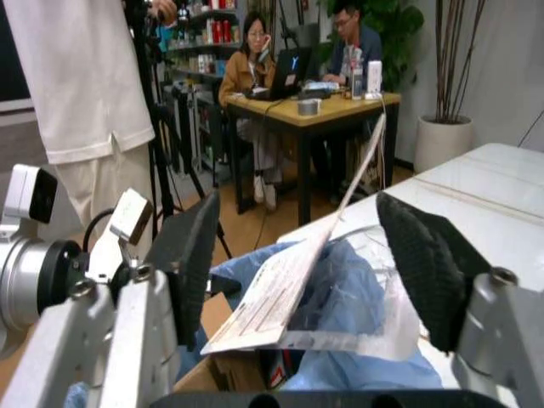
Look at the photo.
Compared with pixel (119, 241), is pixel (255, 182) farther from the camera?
yes
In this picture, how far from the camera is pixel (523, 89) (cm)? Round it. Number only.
195
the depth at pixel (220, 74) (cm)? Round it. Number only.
287
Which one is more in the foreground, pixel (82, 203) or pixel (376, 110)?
pixel (82, 203)
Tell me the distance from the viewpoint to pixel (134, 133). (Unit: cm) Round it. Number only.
79
